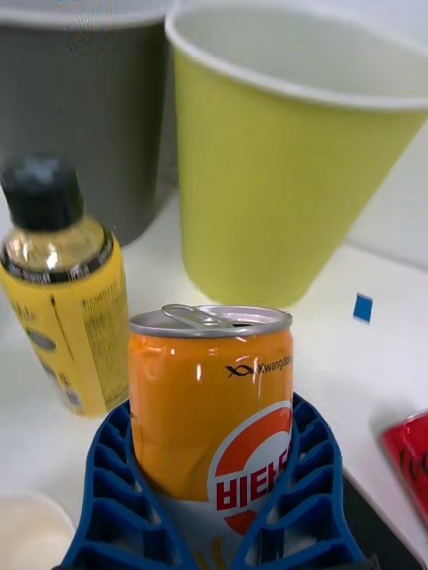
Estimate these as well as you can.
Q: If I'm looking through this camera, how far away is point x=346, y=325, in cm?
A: 38.0 cm
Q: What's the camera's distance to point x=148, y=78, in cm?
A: 27.5 cm
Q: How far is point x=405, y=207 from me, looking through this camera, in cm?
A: 40.7 cm
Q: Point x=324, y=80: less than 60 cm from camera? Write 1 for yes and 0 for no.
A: 1
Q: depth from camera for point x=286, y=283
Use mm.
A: 344 mm
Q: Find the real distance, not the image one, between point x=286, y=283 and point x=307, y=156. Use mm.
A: 148 mm
